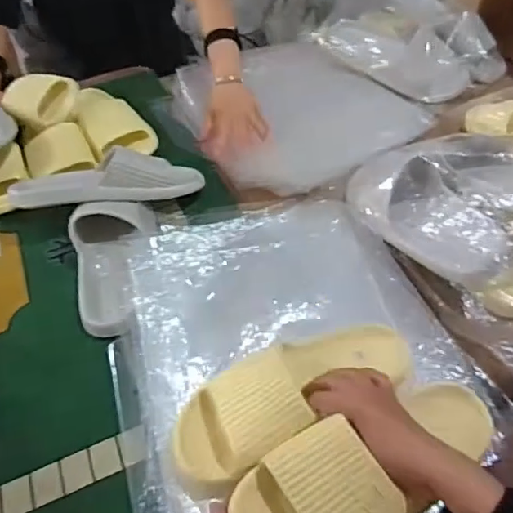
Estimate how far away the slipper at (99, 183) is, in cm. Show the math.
Opposite edges: (7, 190), (205, 178)
Real size parallel to the image plane ≈ 28.8 cm
Size in pixels = √((205 − 7)² + (190 − 178)²) = 198 px
Focal length ≈ 520 px
Distance from the camera = focal length × real size / size in pixels = 520 × 28.8 / 198 = 75.6 cm
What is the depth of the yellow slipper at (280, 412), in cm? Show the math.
Opposite edges: (174, 464), (391, 328)
Real size parallel to the image plane ≈ 25.9 cm
Size in pixels = √((391 − 174)² + (464 − 328)²) = 256 px
Distance from the camera = focal length × real size / size in pixels = 520 × 25.9 / 256 = 52.6 cm
